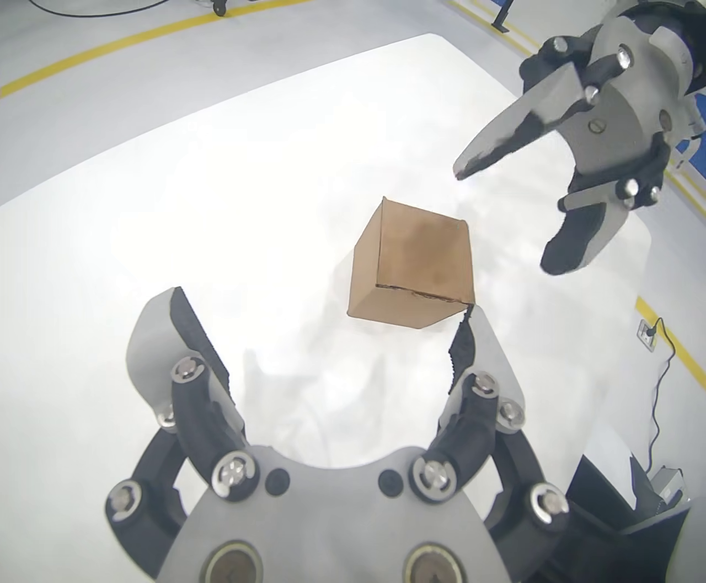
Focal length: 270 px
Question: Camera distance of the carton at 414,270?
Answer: Close to 0.203 m.

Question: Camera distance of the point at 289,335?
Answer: Close to 0.241 m.

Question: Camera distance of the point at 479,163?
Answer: Close to 0.130 m.

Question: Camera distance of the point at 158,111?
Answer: Close to 1.079 m.

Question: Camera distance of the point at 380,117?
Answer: Close to 0.371 m.

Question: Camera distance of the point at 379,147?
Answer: Close to 0.350 m.

